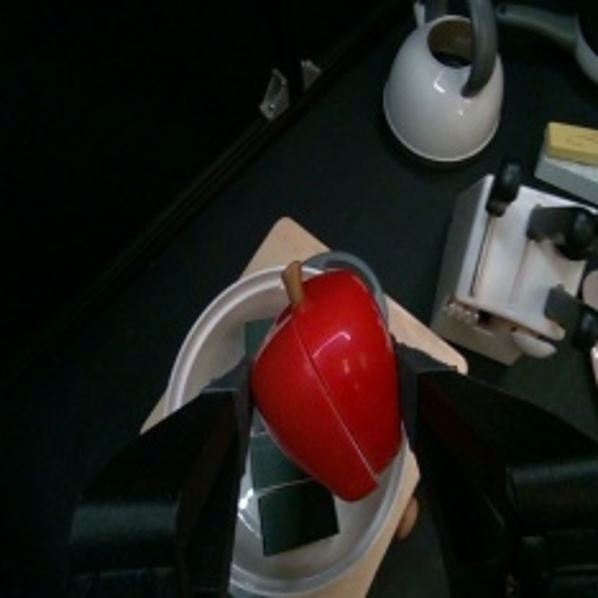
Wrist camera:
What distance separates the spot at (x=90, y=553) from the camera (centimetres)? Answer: 6.9 centimetres
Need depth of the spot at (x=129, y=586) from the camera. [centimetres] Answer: 6.9 centimetres
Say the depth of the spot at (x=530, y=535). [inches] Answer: 2.7 inches
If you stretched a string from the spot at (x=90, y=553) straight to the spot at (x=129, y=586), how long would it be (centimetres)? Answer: 0.8 centimetres
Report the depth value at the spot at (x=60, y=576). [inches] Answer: 12.3 inches
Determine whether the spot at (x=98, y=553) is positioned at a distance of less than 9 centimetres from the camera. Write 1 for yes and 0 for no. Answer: 1
